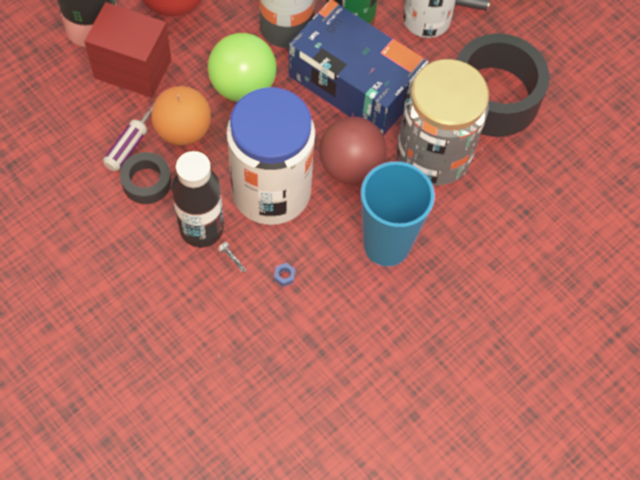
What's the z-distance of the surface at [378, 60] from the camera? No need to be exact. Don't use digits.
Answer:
One hundred fourteen centimetres
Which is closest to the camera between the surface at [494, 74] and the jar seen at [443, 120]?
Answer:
The jar seen at [443, 120]
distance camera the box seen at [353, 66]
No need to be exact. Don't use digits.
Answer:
One hundred fourteen centimetres
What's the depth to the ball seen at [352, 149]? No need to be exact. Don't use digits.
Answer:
One hundred nine centimetres
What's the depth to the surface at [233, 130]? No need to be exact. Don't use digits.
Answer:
One hundred one centimetres
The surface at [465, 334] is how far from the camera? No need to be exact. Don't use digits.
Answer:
One hundred eight centimetres
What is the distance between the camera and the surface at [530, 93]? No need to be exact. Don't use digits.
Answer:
One hundred nineteen centimetres
